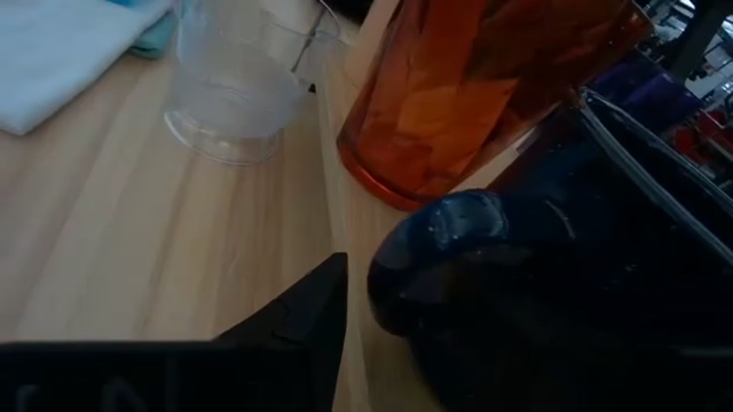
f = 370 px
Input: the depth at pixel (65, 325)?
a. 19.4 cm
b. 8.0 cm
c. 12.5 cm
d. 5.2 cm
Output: c.
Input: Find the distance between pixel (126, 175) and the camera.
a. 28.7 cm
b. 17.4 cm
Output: b.
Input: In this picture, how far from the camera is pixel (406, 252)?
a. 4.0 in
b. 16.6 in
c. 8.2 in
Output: a.
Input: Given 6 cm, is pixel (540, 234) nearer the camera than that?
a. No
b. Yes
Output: a.
